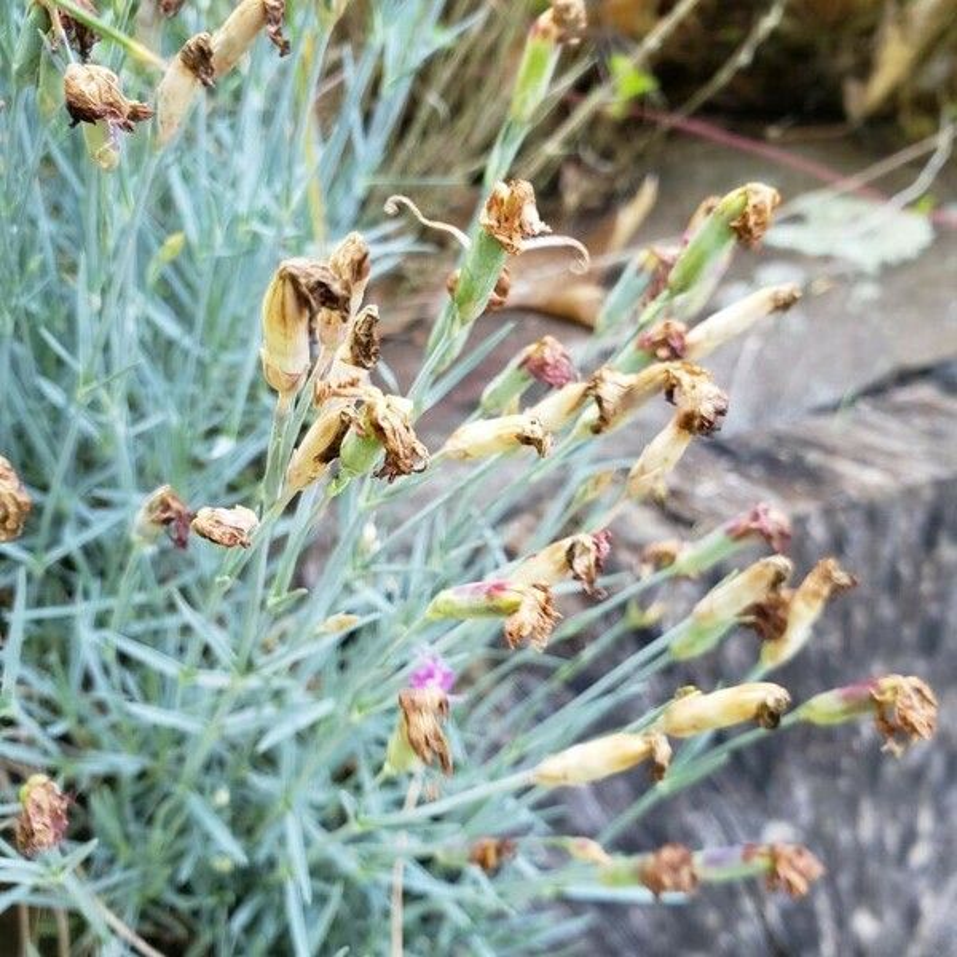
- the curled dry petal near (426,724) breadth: 0.7 cm
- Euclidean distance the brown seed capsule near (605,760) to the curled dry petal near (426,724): 3.5 cm
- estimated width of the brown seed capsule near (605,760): 0.6 cm
